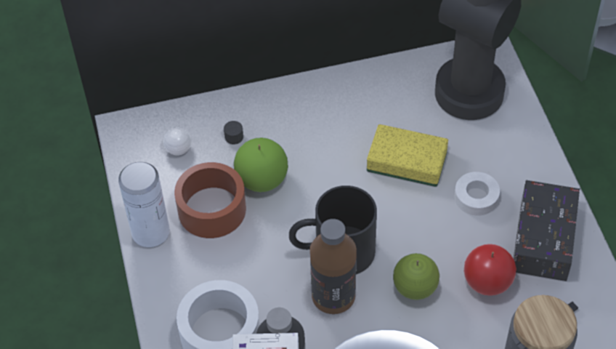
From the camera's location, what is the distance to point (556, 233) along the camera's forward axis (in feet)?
5.377

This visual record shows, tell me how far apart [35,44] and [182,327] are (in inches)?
68.47

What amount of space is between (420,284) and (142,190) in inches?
14.96

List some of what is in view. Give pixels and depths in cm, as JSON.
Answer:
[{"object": "cap", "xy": [233, 132], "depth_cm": 178.2}]

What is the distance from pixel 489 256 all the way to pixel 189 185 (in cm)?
42.9

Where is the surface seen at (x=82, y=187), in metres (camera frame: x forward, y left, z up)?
(2.865, 0.526, -0.030)

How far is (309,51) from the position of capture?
196.4 cm

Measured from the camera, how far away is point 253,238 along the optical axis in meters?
1.700

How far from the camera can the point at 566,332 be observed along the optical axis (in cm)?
144.9

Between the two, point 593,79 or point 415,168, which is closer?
point 415,168

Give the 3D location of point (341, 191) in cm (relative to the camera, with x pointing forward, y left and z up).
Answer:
(163.5, -4.4, -2.3)

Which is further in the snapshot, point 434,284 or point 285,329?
point 434,284

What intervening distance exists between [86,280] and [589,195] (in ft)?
3.789

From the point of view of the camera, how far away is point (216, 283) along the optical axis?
5.254 feet

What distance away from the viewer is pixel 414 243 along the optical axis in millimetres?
1689

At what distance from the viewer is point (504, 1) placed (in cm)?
165.2

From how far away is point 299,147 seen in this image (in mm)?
1790
